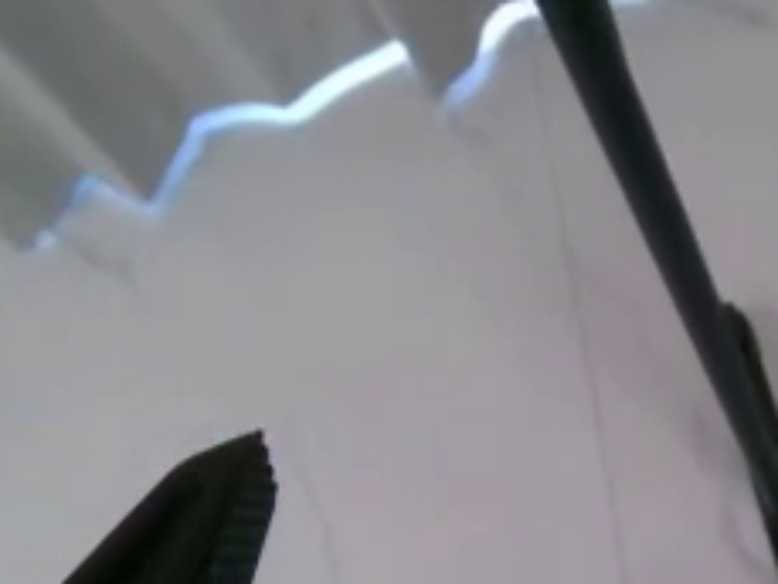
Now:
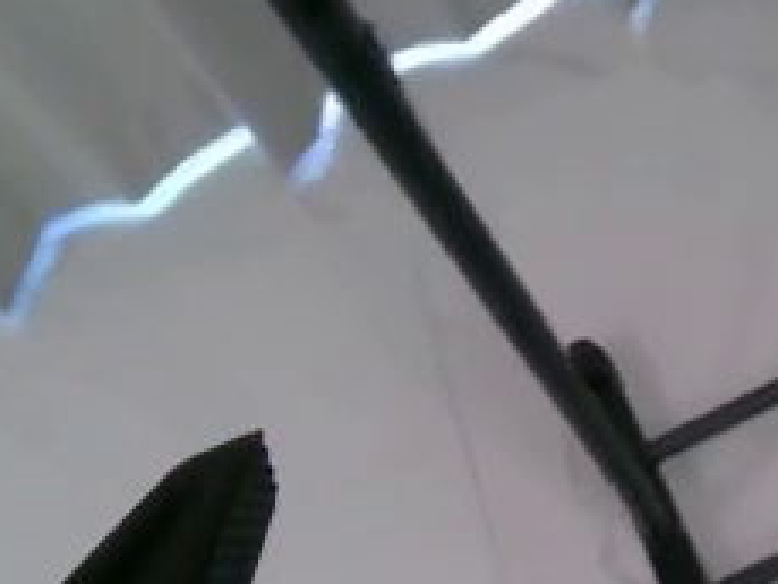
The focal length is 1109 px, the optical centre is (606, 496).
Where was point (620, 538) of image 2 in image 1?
[741, 509]
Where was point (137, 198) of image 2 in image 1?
[286, 102]
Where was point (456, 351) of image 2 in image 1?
[594, 299]
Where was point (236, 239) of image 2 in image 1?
[381, 157]
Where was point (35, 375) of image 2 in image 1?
[171, 269]
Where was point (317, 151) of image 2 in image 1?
[472, 75]
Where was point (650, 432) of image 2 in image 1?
out of view
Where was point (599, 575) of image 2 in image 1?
[716, 546]
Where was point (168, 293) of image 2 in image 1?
[309, 204]
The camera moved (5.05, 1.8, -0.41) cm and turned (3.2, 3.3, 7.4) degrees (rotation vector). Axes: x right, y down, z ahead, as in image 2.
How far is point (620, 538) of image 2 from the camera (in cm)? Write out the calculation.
Same point in image 1: (741, 509)
Lens distortion: small
Without the rotation = (741, 509) rotated by (-3.2, -3.3, -7.4) degrees = (681, 557)
Shift in x = 681 - 620 = 61 px
Pixels from centre = 681 - 606 = 75 px
Depth = (focal length * move right - pixels from centre * move ahead) / shift = (1109 * 5.05 - 75 * (-0.41)) / 61 = (5600.45 - (-30.75)) / 61 = 5631.2 / 61 = 92.3 cm
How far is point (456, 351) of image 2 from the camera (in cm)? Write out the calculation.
Same point in image 1: (594, 299)
Lens distortion: small
Without the rotation = (594, 299) rotated by (-3.2, -3.3, -7.4) degrees = (509, 369)
Shift in x = 509 - 456 = 53 px
Pixels from centre = 509 - 606 = -97 px
Depth = (focal length * move right - pixels from centre * move ahead) / shift = (1109 * 5.05 - (-97) * (-0.41)) / 53 = (5600.45 - 39.77) / 53 = 5560.68 / 53 = 104.9 cm
